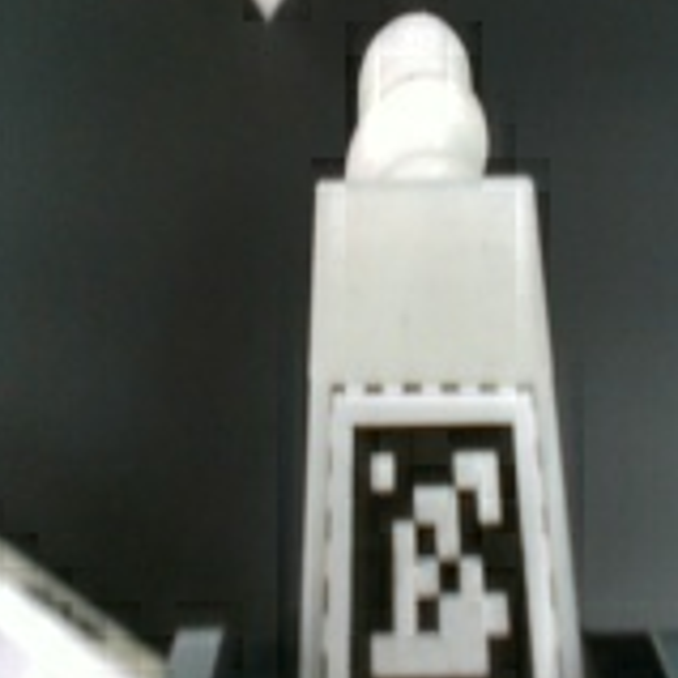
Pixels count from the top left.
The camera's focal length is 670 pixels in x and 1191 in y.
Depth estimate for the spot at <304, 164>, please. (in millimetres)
232 mm from the camera.
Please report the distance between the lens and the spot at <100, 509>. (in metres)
0.21 m.
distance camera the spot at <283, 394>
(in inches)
It's roughly 9 in from the lens.
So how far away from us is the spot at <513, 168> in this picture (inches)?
That's 9 in.
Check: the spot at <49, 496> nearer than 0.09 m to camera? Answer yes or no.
no
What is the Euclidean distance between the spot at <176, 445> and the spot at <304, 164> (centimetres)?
Approximately 7 cm.
